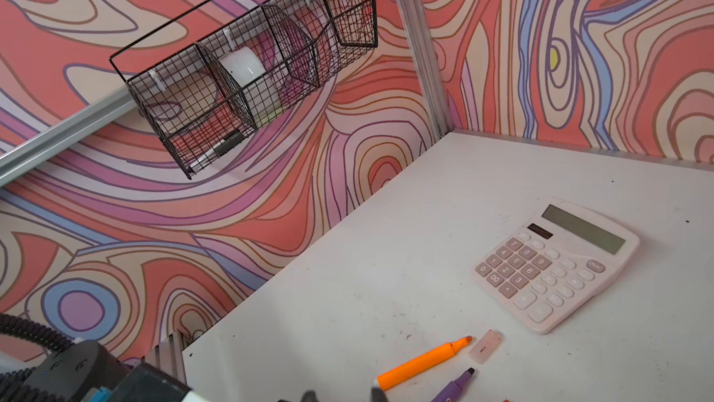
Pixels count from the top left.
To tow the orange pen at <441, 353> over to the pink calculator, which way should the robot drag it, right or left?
Right.
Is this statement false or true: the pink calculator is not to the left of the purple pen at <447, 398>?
True.
